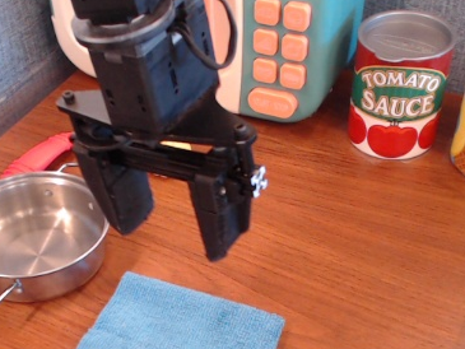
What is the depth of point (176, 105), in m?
0.316
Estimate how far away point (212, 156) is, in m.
0.314
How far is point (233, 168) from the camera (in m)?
0.317
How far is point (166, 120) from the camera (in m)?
0.313
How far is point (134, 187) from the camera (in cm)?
37.2
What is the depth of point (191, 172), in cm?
32.8
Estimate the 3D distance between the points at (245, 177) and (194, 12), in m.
0.069
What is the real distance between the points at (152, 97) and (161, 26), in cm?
2.8
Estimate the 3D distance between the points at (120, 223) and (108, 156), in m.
0.035
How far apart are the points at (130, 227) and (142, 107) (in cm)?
8.3
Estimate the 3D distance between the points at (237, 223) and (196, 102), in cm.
5.7
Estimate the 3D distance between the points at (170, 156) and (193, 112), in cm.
2.3
